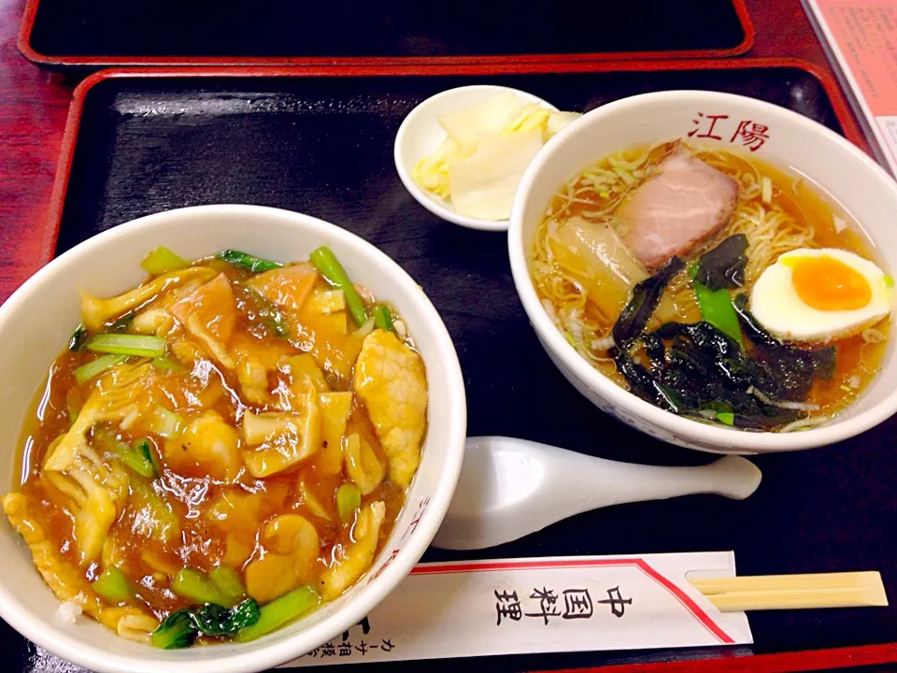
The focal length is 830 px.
Given the green leafy vegetable near (204,622) and the wooden chopstick, the farther one from the lens is the wooden chopstick.
Given the small white dish and the chashu pork slice, the farther one from the lens is the small white dish.
Given the boiled egg half and the spot at (6,108), the farther one from the lens is the spot at (6,108).
